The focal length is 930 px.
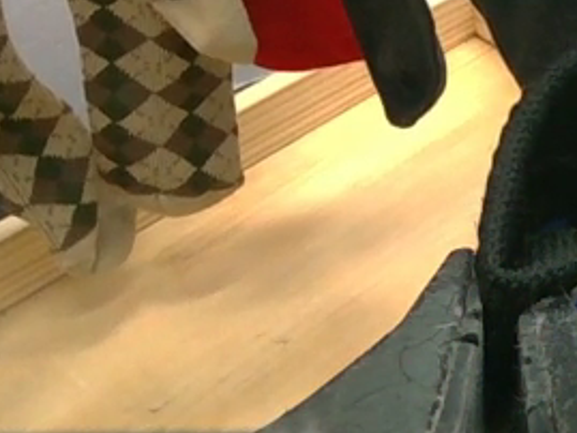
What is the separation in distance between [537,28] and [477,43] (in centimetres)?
34.4

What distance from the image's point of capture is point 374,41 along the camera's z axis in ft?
1.389

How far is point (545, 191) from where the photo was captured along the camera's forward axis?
138 millimetres

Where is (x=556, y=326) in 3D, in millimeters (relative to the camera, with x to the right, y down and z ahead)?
(32, 13, 107)

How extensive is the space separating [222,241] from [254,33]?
176mm

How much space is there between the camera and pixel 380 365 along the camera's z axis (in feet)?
0.324

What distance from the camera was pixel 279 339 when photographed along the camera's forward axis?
530 mm

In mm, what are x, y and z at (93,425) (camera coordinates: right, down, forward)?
(-95, 107, 518)

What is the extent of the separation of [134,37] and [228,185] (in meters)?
0.101

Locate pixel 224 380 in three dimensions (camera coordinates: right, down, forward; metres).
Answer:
(-0.030, 0.087, 0.520)

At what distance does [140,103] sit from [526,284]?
37.2 cm

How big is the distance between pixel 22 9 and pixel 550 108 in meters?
0.540

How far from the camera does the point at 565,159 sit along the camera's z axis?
13.9 cm

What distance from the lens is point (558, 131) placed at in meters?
0.137

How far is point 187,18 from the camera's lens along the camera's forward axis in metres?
0.424

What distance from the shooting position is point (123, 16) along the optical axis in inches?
17.41

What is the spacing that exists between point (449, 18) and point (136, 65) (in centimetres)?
27.8

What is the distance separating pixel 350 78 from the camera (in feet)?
2.093
